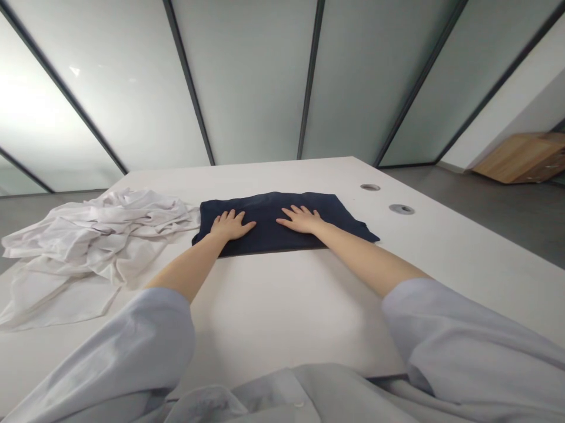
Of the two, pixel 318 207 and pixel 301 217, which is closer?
pixel 301 217

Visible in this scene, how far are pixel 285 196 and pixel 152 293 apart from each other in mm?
510

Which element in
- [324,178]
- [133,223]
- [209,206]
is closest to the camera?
[133,223]

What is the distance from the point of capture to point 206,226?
0.486 metres

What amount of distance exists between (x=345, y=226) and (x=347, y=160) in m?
0.738

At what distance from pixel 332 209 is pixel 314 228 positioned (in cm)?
17.0

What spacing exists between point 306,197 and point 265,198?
143 millimetres

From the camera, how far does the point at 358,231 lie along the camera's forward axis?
0.512 metres

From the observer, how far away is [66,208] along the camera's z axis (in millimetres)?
399

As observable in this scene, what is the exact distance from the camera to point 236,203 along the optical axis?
0.602 meters

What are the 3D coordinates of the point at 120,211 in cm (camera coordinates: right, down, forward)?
(-37.5, 0.1, 37.5)

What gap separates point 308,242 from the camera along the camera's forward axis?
471 millimetres

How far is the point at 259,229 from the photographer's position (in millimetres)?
504

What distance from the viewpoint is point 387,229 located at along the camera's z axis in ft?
1.761

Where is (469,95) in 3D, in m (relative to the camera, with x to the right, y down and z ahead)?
(1.851, -1.549, 2.151)

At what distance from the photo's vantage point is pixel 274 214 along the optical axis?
556mm

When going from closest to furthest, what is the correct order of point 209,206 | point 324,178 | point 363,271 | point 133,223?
1. point 363,271
2. point 133,223
3. point 209,206
4. point 324,178

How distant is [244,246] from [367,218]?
14.65 inches

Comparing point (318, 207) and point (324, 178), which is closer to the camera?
point (318, 207)

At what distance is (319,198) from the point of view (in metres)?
0.657

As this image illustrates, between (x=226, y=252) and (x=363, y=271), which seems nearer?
(x=363, y=271)

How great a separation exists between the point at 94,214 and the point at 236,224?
0.341 m

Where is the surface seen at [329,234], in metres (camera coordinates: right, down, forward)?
(0.102, 0.068, 0.428)
